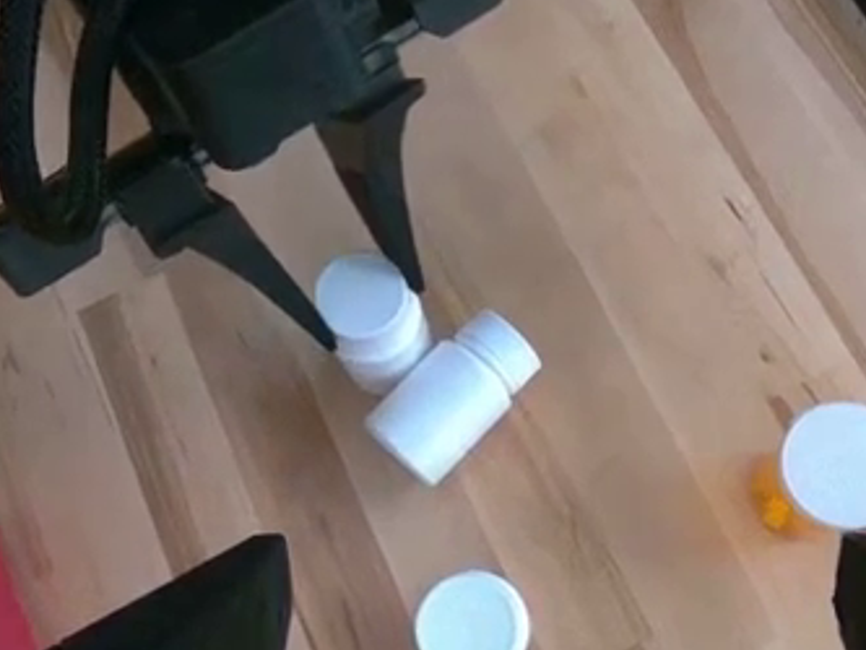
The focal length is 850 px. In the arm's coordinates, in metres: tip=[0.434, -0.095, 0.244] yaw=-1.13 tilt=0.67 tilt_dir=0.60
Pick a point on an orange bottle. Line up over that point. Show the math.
Orange bottle: at (833, 474)
Where the gripper would land: (596, 643)
Error right in the image ≈ 0.083 m
Error up in the image ≈ 0.055 m
Image right, in the arm's axes = (cos(yaw), sin(yaw)) = (cos(-1.13), sin(-1.13)) = (0.427, -0.904)
Image up, in the arm's axes = (-sin(yaw), cos(yaw)) = (0.904, 0.427)
Move = error right × image right + error up × image up = 0.083 × (0.427, -0.904) + 0.055 × (0.904, 0.427) = (0.085, -0.052) m
New position = tip + move = (0.434, -0.095) + (0.085, -0.052) = (0.519, -0.147) m
Distance to move = √(0.085² + (-0.052)²) = 0.100 m
Already lined up (within 0.02 m)? 0.100 ≥ 0.02, so no
